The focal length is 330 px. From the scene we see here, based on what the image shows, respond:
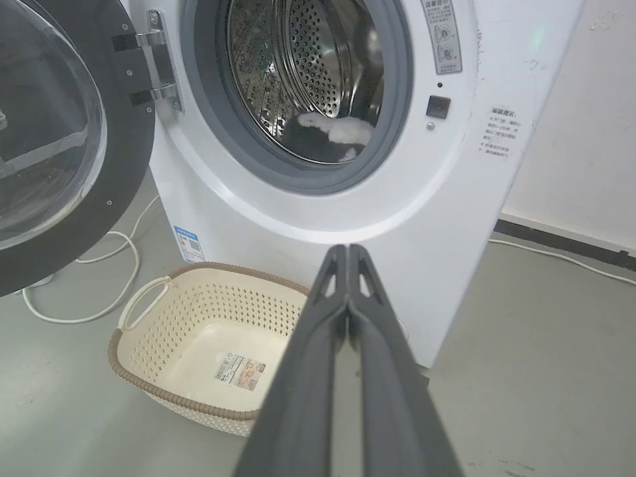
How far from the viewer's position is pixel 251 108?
610mm

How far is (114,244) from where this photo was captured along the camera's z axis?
0.947 metres

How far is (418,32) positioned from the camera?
354mm

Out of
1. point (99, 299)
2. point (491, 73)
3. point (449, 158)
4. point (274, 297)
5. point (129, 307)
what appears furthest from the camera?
point (99, 299)

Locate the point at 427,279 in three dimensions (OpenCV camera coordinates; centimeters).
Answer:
(17.1, 6.3, 49.2)

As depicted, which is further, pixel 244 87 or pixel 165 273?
pixel 165 273

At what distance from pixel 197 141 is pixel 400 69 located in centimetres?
39.5

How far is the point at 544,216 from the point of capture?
88.3cm

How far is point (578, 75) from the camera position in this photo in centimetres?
70.5

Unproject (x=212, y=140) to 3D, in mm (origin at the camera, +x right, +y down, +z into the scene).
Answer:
(-183, -171, 597)

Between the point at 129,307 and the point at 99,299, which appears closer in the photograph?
the point at 129,307

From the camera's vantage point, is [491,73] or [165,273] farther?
[165,273]

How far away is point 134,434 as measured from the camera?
55.5cm

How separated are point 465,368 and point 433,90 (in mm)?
541

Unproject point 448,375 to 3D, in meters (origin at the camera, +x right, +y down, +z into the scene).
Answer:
(0.267, 0.280, 0.625)

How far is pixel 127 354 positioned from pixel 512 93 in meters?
0.650

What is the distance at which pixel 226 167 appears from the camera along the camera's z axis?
61.1 cm

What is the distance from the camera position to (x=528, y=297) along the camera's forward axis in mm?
770

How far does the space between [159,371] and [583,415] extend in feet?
2.674

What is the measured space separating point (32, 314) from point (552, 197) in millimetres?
1333

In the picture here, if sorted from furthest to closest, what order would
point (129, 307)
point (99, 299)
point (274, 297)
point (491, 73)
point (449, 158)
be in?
point (99, 299)
point (274, 297)
point (129, 307)
point (449, 158)
point (491, 73)

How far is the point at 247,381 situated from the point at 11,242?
0.417 m

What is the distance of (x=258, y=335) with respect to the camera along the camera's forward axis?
27.40 inches
